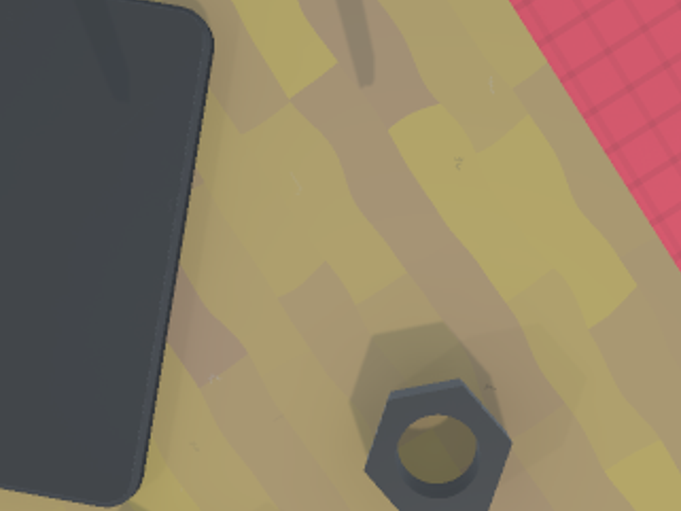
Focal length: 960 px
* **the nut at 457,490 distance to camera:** 27.8 cm
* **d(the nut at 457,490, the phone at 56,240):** 14.3 cm
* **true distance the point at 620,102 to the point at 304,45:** 9.9 cm
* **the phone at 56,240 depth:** 29.8 cm
